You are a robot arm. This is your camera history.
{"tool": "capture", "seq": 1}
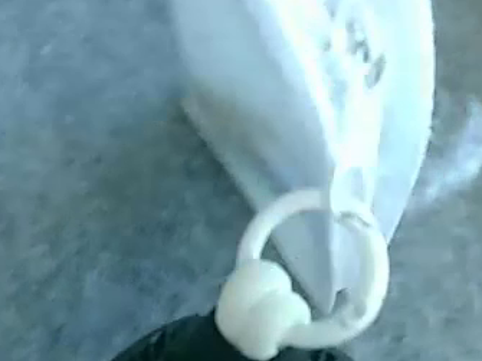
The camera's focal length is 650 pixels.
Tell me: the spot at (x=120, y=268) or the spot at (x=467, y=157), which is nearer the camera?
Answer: The spot at (x=120, y=268).
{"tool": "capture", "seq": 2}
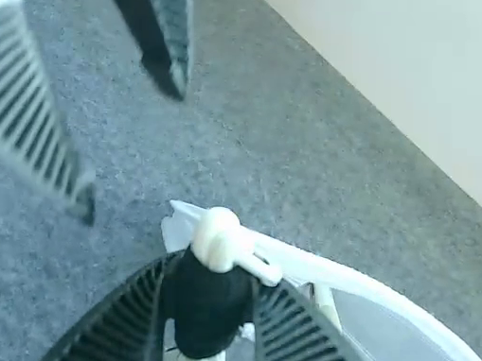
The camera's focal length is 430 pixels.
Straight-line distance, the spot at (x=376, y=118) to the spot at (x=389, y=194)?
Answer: 12.3 cm.
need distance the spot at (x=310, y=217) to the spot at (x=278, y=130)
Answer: 10.8 cm.
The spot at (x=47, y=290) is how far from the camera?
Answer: 27.6 cm.
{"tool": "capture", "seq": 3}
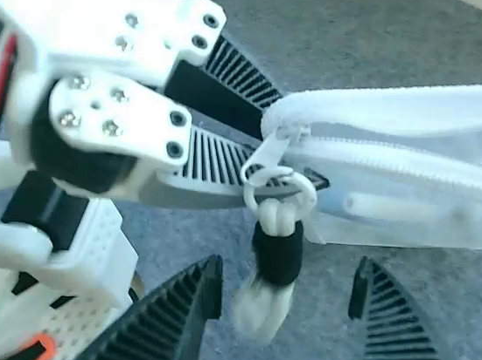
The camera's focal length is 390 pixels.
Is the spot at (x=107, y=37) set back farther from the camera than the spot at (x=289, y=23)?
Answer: No.
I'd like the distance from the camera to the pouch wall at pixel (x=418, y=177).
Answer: 11.1 cm.
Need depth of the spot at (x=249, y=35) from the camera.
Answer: 47.3 cm.
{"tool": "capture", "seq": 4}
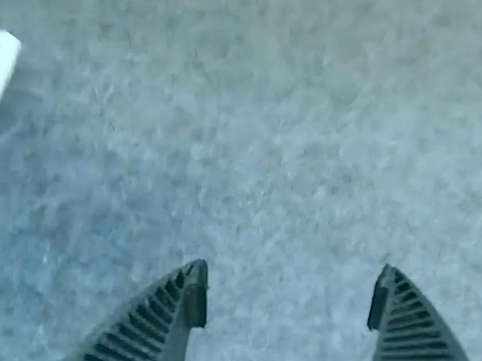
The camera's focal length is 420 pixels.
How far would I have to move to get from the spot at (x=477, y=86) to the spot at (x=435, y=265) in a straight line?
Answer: 13.1 cm.
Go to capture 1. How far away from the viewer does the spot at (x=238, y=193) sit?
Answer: 29.1 cm.
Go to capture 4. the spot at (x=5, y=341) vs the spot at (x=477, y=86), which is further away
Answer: The spot at (x=477, y=86).
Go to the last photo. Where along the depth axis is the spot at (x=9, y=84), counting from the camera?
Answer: 24.6 cm.
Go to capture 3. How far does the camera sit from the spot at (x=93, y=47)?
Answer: 9.1 cm.
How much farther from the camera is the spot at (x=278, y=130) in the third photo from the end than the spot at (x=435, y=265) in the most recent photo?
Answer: 22.5 cm.
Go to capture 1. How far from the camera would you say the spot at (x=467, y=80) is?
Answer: 37.4 cm.
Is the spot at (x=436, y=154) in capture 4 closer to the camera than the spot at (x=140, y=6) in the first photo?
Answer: Yes.
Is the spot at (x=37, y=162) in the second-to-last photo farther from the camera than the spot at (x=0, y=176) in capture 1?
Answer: No.
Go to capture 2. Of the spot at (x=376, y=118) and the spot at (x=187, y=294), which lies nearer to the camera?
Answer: The spot at (x=187, y=294).
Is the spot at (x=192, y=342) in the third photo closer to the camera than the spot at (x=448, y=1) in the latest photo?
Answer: Yes.
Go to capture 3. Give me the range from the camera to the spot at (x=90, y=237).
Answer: 21.1 cm.
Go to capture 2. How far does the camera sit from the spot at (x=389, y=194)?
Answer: 46.3 cm.
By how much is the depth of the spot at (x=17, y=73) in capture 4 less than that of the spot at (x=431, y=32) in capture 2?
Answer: 24.5 cm.
